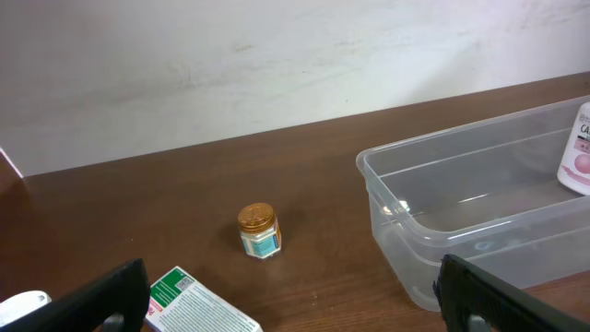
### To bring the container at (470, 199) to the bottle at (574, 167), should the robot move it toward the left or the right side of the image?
Right.

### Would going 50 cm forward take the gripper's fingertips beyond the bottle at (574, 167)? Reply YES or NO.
YES.

